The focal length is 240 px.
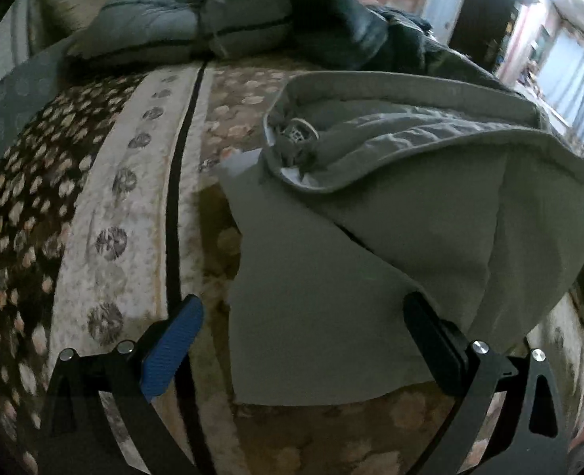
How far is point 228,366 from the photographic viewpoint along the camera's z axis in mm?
193

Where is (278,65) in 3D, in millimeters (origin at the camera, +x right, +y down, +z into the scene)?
(-46, -528, 623)

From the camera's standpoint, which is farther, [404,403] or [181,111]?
[181,111]

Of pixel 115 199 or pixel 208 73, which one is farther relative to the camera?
pixel 208 73

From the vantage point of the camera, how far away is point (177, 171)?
0.321 m

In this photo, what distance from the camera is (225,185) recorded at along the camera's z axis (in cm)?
27.0

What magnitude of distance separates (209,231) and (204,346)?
0.132 metres

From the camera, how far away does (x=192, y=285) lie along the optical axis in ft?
0.770

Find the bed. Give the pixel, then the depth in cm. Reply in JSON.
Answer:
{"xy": [116, 213], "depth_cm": 26.6}

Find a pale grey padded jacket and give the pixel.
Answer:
(401, 221)

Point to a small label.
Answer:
[298,131]

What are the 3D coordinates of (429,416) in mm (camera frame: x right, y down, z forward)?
(133, 179, 165)

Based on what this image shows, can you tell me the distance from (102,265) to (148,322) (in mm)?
98

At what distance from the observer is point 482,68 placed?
1.687ft

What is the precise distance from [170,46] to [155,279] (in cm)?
77.4

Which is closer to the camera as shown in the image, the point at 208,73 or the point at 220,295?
the point at 220,295

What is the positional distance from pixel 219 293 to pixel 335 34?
80.4 centimetres

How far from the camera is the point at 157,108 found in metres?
0.415

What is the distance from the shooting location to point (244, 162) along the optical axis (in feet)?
0.882

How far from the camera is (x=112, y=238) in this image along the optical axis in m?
0.245
